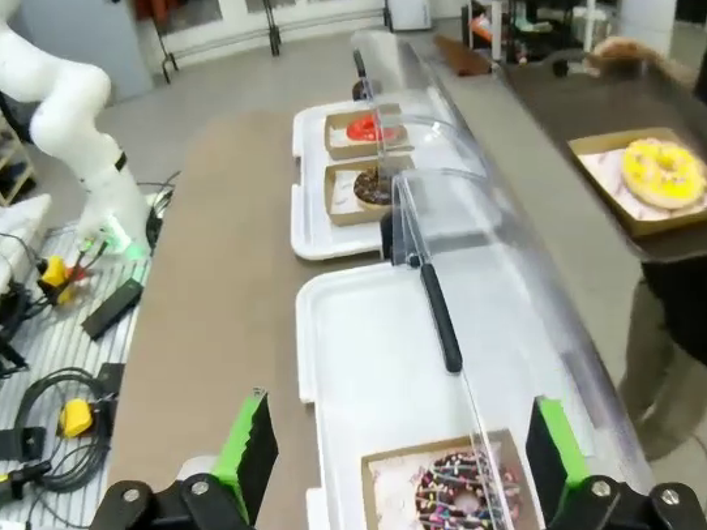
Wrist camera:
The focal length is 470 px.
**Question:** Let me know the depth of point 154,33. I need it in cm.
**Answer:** 364.2 cm or so.

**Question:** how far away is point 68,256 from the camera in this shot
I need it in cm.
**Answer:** Approximately 101.2 cm.

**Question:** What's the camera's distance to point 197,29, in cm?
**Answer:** Maybe 373.9 cm.

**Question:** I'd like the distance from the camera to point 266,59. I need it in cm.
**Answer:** Maybe 365.0 cm.

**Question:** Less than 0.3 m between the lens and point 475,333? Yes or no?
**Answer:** no

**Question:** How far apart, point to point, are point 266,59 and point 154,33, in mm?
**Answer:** About 1130 mm, straight-line.

